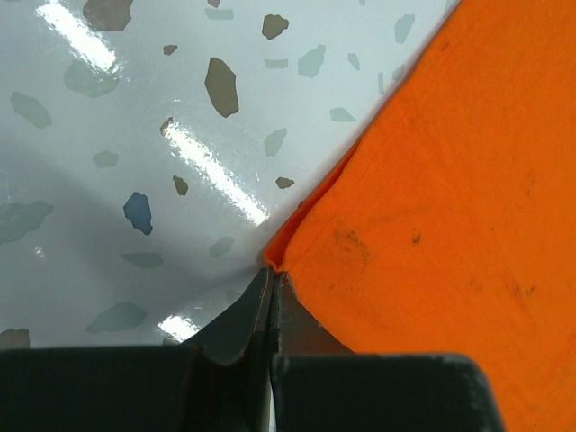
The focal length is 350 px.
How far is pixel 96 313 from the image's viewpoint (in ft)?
0.415

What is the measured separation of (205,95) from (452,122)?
13.6cm

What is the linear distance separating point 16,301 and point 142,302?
39 millimetres

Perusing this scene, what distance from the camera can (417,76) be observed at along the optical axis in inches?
7.00

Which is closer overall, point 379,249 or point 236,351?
point 236,351

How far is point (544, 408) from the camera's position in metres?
0.317

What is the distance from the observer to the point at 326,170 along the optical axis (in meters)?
0.165

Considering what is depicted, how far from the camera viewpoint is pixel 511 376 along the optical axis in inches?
11.30

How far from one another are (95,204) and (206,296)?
0.184ft

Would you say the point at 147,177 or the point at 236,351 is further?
the point at 147,177

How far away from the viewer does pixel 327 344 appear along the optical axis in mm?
77

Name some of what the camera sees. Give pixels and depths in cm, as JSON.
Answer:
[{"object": "orange t-shirt", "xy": [432, 207], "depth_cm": 19.9}]

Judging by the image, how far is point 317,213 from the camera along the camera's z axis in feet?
0.540

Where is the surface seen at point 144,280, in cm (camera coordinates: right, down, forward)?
(-5.7, 2.3, 13.3)

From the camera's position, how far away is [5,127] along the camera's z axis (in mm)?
103

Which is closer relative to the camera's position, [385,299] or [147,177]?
[147,177]

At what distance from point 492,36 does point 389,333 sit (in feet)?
0.585

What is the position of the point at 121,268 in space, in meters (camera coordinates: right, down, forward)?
(-0.063, 0.018, 0.128)
